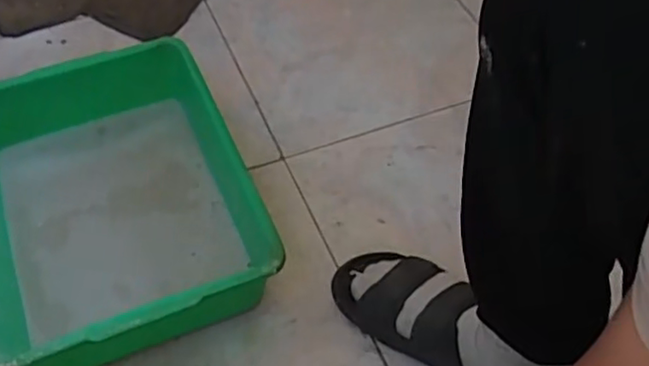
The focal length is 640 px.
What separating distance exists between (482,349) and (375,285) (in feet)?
0.447

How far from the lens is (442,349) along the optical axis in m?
0.667

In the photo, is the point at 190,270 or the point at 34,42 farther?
the point at 34,42

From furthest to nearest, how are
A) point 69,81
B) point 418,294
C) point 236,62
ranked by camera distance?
point 236,62
point 69,81
point 418,294

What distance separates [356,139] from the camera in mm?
918

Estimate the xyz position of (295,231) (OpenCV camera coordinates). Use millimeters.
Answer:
(-38, 61, 807)

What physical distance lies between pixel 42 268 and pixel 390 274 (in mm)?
408

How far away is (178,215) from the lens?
2.584 ft

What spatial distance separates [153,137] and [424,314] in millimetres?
421

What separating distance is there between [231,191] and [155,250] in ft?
0.387

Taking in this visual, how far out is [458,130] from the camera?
36.70 inches

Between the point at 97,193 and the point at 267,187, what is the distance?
220mm

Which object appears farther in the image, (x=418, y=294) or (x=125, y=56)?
(x=125, y=56)

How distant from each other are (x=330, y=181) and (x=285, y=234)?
0.359 feet

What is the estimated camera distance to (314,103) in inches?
37.57

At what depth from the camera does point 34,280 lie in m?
0.720

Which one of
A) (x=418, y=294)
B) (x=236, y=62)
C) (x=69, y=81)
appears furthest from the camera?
(x=236, y=62)

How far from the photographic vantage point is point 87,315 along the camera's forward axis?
0.697 metres

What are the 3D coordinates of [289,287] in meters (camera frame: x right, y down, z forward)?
(-0.043, 0.124, 0.763)

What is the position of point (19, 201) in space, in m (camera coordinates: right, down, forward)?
(-0.391, 0.024, 0.778)

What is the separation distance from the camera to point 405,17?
1.083 metres

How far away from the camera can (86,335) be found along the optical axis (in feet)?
1.915

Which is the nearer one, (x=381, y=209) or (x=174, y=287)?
(x=174, y=287)
